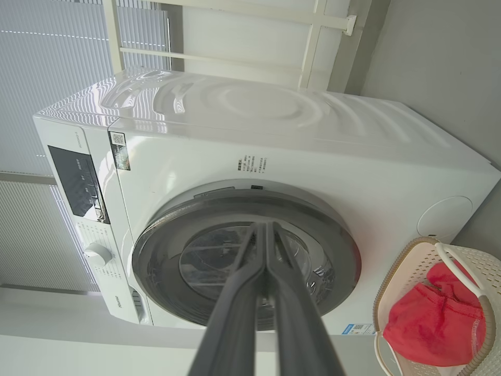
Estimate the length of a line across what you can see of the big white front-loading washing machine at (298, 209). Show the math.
Physical span ~ 77.0 cm
Opposite edges: (60, 189), (464, 224)
Apparent span = sqrt((464 - 60)**2 + (224 - 189)**2) = 406 px
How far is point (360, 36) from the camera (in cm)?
100.5
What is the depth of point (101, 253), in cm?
55.7
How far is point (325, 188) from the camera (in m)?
0.449
